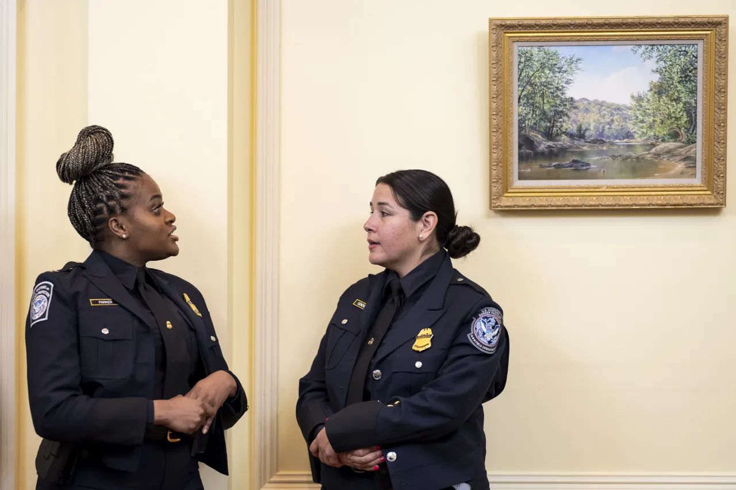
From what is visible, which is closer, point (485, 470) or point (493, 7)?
point (485, 470)

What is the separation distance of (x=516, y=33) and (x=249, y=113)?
126 centimetres

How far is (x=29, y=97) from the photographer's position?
8.86ft

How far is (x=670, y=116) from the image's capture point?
9.75ft

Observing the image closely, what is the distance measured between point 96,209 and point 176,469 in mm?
838

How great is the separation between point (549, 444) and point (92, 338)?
2039 millimetres

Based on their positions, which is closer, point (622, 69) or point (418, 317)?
point (418, 317)

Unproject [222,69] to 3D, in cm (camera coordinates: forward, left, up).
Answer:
(260, 58, 70)

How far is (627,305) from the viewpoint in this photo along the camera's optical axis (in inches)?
117

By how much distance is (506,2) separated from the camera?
3.03 m

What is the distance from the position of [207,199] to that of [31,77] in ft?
2.99

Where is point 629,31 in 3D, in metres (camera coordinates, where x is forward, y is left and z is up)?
(2.96, -1.18, 0.96)

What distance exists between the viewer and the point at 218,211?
2594mm

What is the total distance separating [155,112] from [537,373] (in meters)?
1.99

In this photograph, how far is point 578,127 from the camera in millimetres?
2992

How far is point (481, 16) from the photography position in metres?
3.03

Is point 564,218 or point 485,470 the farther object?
point 564,218

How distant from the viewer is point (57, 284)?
1923 millimetres

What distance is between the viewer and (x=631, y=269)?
9.73 ft

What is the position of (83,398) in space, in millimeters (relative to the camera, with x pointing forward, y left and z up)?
(1825, 790, -428)

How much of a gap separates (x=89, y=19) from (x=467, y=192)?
68.4 inches
